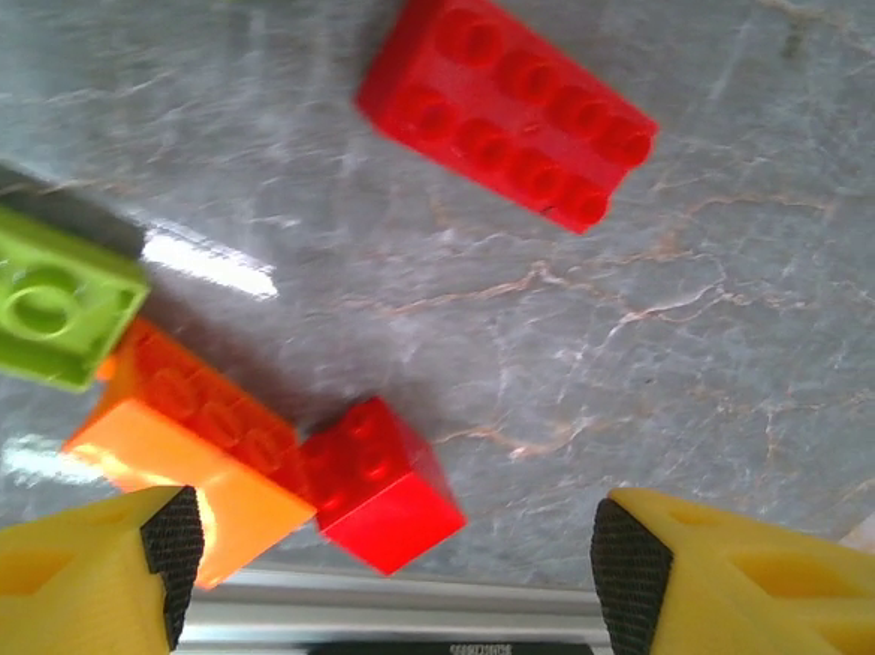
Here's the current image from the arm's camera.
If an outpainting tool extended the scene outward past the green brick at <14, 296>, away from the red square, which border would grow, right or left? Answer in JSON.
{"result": "left"}
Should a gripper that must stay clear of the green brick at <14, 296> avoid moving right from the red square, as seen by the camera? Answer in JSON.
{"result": "no"}
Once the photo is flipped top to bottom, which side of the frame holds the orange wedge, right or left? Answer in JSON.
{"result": "left"}
